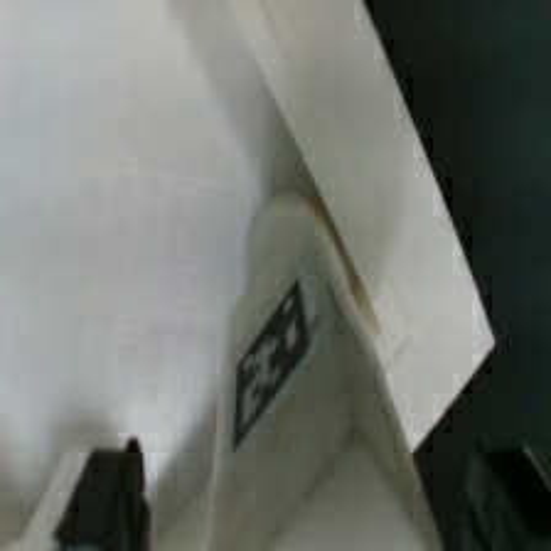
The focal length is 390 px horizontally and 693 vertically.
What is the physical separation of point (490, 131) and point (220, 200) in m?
0.097

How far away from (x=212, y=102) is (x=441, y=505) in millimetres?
136

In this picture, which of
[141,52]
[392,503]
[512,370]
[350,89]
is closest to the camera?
[392,503]

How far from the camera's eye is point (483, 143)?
14.0cm

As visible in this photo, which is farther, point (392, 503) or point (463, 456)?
point (463, 456)

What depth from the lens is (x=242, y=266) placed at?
14.2 centimetres

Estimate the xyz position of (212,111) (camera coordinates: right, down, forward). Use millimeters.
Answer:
(-23, -30, 131)

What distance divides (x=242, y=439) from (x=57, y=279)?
0.321ft

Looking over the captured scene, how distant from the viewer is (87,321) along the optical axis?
0.469 ft

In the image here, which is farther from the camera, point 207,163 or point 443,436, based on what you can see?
point 443,436

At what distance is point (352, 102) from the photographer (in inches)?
4.18

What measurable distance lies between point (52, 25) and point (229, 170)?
60 mm

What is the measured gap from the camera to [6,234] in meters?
0.135

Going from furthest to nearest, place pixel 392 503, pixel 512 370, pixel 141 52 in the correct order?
1. pixel 512 370
2. pixel 141 52
3. pixel 392 503

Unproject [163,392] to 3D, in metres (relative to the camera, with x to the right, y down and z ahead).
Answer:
(-0.045, 0.026, 0.150)

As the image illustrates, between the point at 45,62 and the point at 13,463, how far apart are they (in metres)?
0.090

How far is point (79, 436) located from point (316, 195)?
105 millimetres

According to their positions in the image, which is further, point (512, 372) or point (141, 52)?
point (512, 372)

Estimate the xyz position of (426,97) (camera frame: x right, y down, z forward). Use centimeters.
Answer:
(5.1, -3.4, 13.5)

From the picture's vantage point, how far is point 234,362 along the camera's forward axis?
0.095 meters

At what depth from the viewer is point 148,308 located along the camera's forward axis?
0.143 m

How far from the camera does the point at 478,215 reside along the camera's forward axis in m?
0.145

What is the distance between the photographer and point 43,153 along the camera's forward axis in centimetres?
13.0
